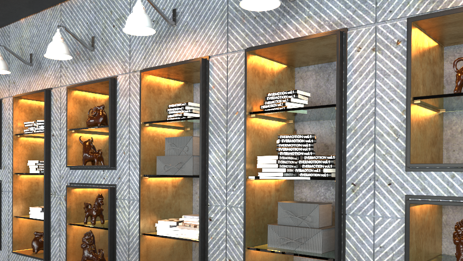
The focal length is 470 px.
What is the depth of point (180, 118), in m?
3.890
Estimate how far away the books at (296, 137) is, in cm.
322.1
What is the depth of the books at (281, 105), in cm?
328.5
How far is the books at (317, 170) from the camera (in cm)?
309.8
